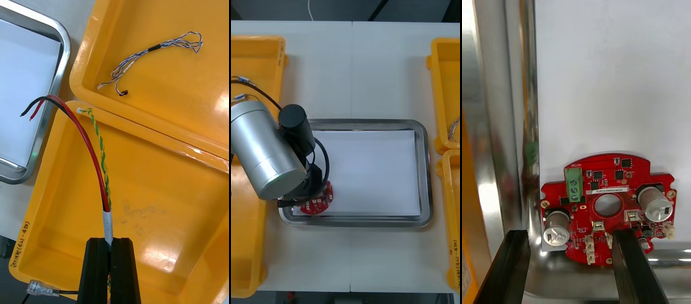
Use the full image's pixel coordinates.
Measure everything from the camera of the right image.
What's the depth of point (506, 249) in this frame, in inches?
4
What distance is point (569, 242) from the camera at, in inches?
5
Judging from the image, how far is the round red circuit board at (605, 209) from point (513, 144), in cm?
8
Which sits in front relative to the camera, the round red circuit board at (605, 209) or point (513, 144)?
point (513, 144)
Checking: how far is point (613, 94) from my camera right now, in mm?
101
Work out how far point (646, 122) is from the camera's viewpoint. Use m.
0.11
